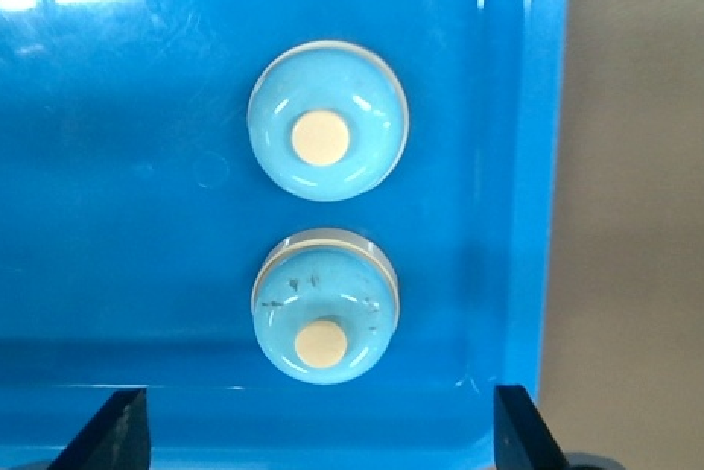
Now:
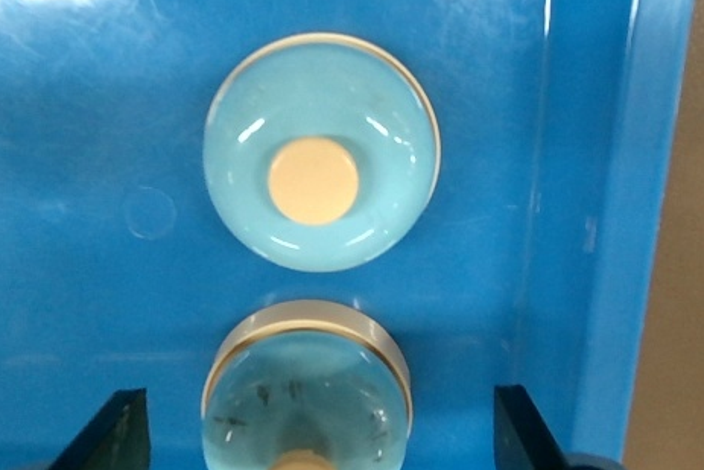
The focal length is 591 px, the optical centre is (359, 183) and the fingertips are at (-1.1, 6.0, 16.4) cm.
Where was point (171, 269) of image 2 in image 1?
[227, 209]
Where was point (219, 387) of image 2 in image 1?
[265, 283]
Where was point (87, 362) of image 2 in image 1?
[173, 276]
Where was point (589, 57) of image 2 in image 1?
[505, 47]
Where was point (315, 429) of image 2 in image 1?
[329, 307]
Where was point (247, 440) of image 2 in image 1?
[284, 315]
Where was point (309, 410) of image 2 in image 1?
[324, 294]
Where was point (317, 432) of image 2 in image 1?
[330, 309]
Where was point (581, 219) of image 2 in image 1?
[503, 163]
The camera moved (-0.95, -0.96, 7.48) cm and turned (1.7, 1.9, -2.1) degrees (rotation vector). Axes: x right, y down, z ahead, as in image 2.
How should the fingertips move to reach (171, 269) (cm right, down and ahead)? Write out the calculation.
In image 1: (227, 209)
Lens distortion: small
Corrected for the turn = (227, 209) rotated by (-1.7, -1.9, 2.1) degrees = (205, 222)
Parallax in y = 222 − 269 = -47 px
Pixels from centre = 222 − 183 = 39 px
Depth = (focal length × move down − pixels from centre × move ahead) ÷ parallax = (591 × (-0.96) − 39 × 7.48) ÷ (-47) = (-567.36 − 291.72) ÷ (-47) = -859.08 ÷ (-47) = 18.3 cm
Right of the camera = (x − centre x) × depth ÷ focal length = (171 − 359) × 18.3 ÷ 591 = -5.8 cm
Down from the camera = (y − centre y) × depth ÷ focal length = (269 − 183) × 18.3 ÷ 591 = 2.7 cm
Offset = (right, down, depth) − fingertips = (-5.8, 2.7, 18.3) − (-1.1, 6.0, 16.4) = (-4.7, -3.3, 1.9) cm
Is that point where the fingertips would close? no
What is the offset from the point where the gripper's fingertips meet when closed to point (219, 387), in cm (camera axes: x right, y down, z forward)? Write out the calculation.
In image 1: (265, 283)
Lens distortion: small
Corrected for the turn = (265, 283) rotated by (-1.7, -1.9, 2.1) degrees = (240, 298)
Parallax in y = 298 − 387 = -89 px
Pixels from centre = 298 − 183 = 115 px
Depth = (focal length × move down − pixels from centre × move ahead) ÷ parallax = (591 × (-0.96) − 115 × 7.48) ÷ (-89) = (-567.36 − 860.2) ÷ (-89) = -1427.56 ÷ (-89) = 16.0 cm
Right of the camera = (x − centre x) × depth ÷ focal length = (219 − 359) × 16.0 ÷ 591 = -3.8 cm
Down from the camera = (y − centre y) × depth ÷ focal length = (387 − 183) × 16.0 ÷ 591 = 5.5 cm
Offset = (right, down, depth) − fingertips = (-3.8, 5.5, 16.0) − (-1.1, 6.0, 16.4) = (-2.7, -0.5, -0.4) cm
Is that point where the fingertips would close? maybe
